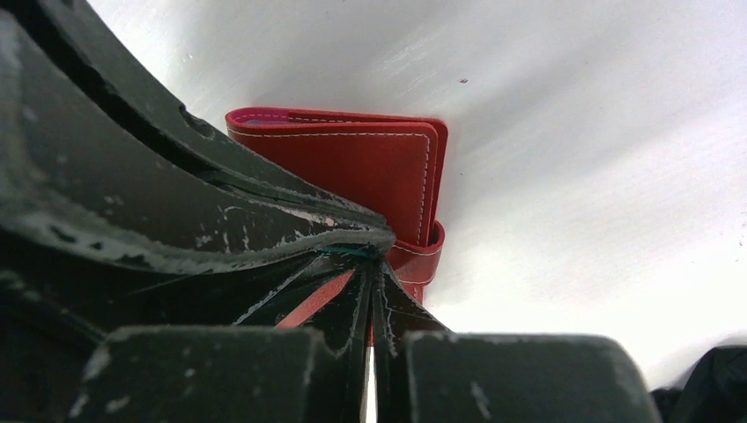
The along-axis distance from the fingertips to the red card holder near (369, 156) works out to 1.2 centimetres.
